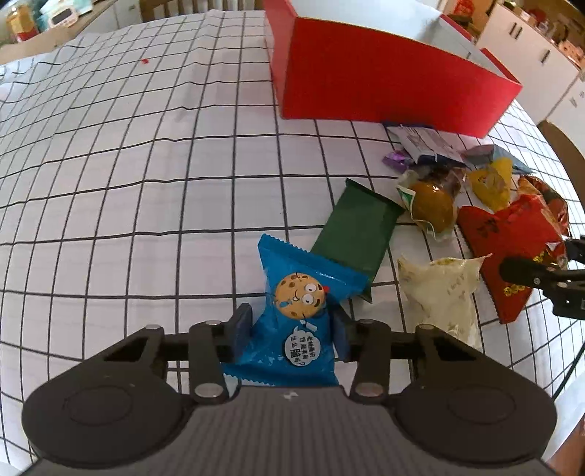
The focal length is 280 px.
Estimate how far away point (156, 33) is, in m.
0.324
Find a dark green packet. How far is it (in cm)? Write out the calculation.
Position in the image: (354, 237)
Edges: (325, 223), (384, 253)
Size in pixels = √((384 - 325)² + (253 - 223)²) = 66 px
Actual size ≈ 4.8 cm
Depth = focal length · actual size / size in pixels = 280 · 4.8 / 66 = 20.4 cm
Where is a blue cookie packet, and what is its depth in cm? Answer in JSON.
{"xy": [289, 349], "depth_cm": 12.6}
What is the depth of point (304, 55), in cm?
17.7
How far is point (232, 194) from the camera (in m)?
0.204
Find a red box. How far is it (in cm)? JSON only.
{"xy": [354, 60], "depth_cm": 18.3}
